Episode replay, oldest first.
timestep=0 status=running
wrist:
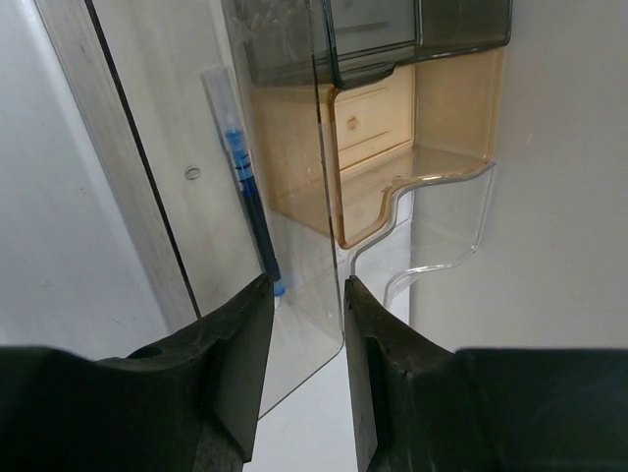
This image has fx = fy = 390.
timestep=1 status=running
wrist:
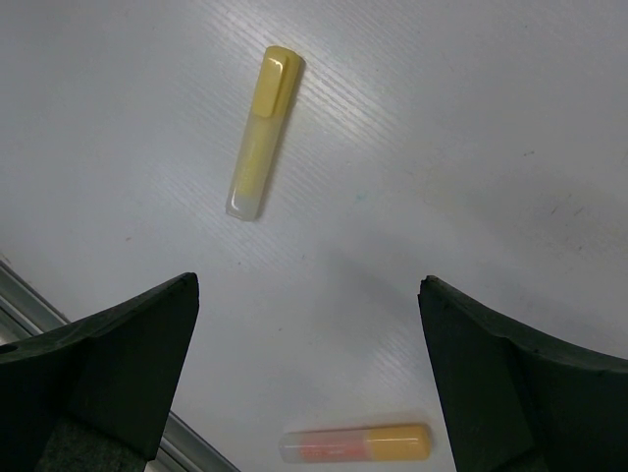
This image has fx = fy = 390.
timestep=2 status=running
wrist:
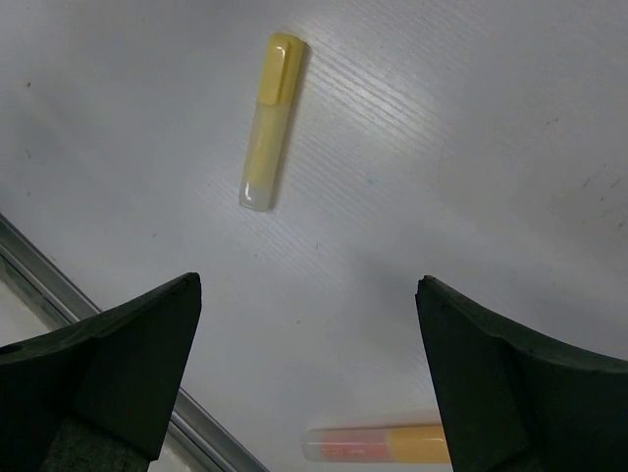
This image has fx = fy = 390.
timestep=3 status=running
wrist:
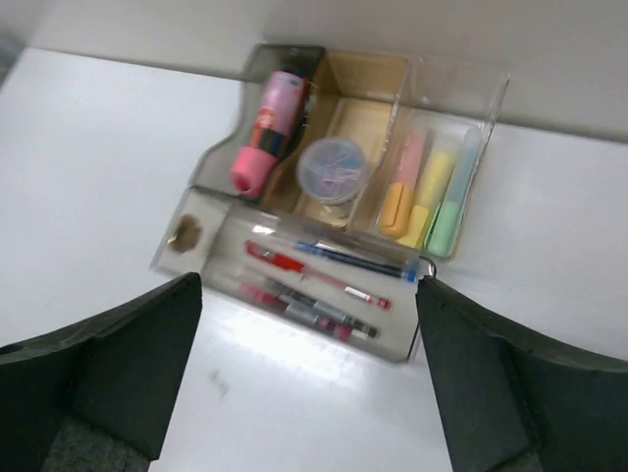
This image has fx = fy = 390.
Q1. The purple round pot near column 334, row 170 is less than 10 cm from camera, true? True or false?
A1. False.

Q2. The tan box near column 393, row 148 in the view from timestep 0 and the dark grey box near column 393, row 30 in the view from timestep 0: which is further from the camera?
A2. The tan box.

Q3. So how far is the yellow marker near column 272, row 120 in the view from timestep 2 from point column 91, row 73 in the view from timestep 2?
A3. Roughly 18.3 cm.

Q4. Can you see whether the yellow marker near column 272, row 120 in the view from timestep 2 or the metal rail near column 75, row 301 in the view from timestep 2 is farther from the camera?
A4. The metal rail.

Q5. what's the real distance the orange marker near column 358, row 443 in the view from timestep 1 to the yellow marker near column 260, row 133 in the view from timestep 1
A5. Roughly 23.7 cm.

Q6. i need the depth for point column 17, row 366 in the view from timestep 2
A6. Roughly 6.2 cm.

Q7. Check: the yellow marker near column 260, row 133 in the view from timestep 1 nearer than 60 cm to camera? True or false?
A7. True.

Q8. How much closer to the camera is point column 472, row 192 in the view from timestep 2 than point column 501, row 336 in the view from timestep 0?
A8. 10.9 cm.

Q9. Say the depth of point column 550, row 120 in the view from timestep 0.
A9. Roughly 24.4 cm.

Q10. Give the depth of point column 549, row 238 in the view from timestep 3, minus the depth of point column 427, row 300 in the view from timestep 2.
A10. 17.8 cm.

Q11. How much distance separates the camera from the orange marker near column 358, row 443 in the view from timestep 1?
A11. Roughly 28.7 cm.

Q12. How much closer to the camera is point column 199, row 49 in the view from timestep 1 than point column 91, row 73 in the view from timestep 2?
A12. 5.2 cm.

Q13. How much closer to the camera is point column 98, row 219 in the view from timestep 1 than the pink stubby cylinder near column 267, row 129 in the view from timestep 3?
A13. 5.2 cm.

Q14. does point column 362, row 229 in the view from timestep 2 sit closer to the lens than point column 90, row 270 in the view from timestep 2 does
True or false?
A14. True.

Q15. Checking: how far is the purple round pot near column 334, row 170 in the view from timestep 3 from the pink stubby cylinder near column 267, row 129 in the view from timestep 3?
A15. Roughly 8.8 cm.

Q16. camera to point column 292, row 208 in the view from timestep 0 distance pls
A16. Roughly 21.6 cm.

